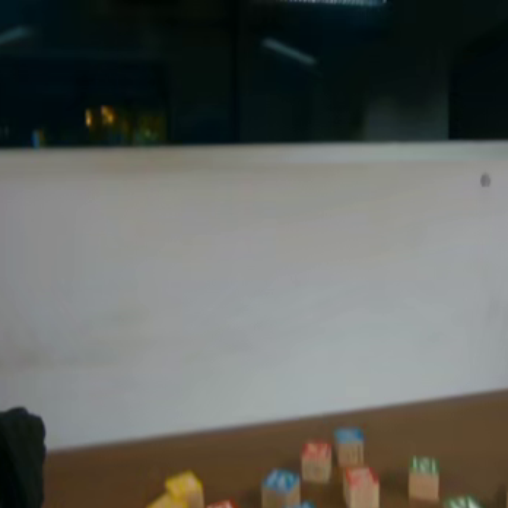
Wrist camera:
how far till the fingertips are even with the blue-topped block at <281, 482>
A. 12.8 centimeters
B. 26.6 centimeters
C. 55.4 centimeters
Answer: B
